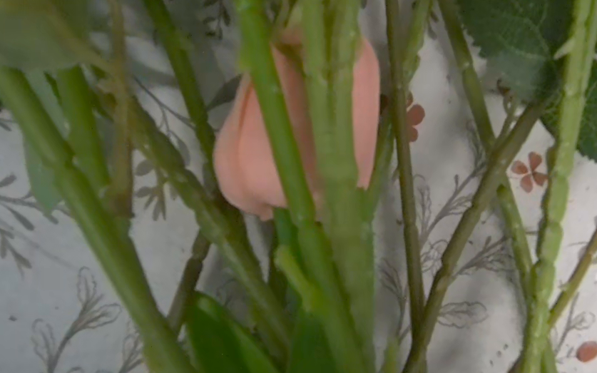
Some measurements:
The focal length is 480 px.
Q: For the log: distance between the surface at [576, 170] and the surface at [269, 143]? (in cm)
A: 10.5 centimeters
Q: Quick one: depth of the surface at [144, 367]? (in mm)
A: 140 millimeters
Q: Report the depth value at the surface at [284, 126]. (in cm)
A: 9.3 centimeters
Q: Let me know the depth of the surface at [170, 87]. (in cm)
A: 15.5 centimeters
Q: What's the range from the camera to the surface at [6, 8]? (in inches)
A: 3.5 inches
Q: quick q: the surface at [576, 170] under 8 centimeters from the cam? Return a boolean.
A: false
